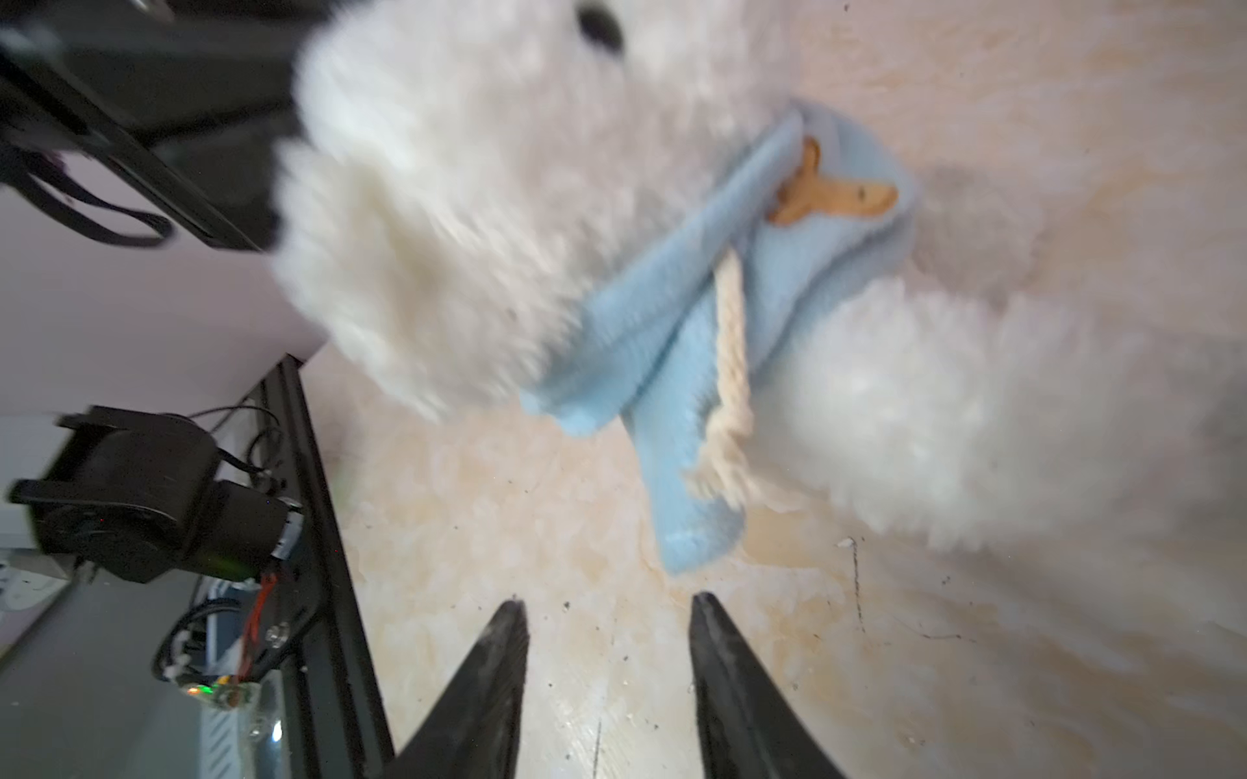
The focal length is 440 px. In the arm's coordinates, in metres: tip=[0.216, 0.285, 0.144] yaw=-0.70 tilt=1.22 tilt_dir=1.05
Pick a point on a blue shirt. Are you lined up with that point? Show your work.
Blue shirt: pixel (680, 377)
Where the gripper would land, going straight down: (737, 691)
Error right in the image ≈ 0.029 m (measured in the arm's xy plane; from this camera angle, the point appears left of the landing spot)
Error up in the image ≈ 0.037 m
Image right, in the arm's axes = (cos(yaw), sin(yaw)) = (cos(-0.70), sin(-0.70)) = (0.765, -0.644)
Image up, in the arm's axes = (-sin(yaw), cos(yaw)) = (0.644, 0.765)
Move = error right * image right + error up * image up = 0.029 * (0.765, -0.644) + 0.037 * (0.644, 0.765) = (0.046, 0.010) m
Goal = tip + move = (0.216, 0.285) + (0.046, 0.010) = (0.262, 0.295) m
Length of the move = sqrt(0.046^2 + 0.010^2) = 0.047 m
Lined up (within 0.02 m)? 0.047 >= 0.02, so no
